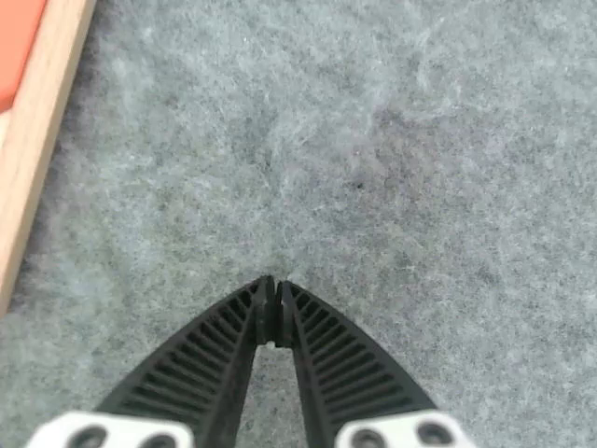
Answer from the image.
Question: Tell which is farther away: the spot at pixel column 131, row 85 or the spot at pixel column 537, row 284.
Answer: The spot at pixel column 537, row 284

Question: Tell me whether the spot at pixel column 531, row 352 is closer to the camera than the spot at pixel column 127, row 143.
Answer: No

Question: How far is the spot at pixel column 131, row 85 to the spot at pixel column 531, row 352 in centimeters? No need to be exact. Say it as you would aloud.
Answer: Eighteen centimetres

Question: Could you estimate how far the spot at pixel column 441, row 214 is from the camera in centimeters? No need to be exact. Say it as you would aloud.
Answer: Sixteen centimetres

Question: Let me know the depth of the spot at pixel column 292, row 377. Use centimeters. No need to be exact. Say it as you would aloud.
Answer: Fourteen centimetres

Question: In three-dimensional space, how far apart are the spot at pixel column 292, row 377 and the spot at pixel column 127, row 143 in centimeters? No need to be exact. Say it as you would aloud.
Answer: Nine centimetres

Question: Estimate, in the real 3D scene, the distance from the spot at pixel column 441, row 214 to the spot at pixel column 537, row 284. Use centimeters. No need to be exact. Say it as you would aloud.
Answer: Five centimetres

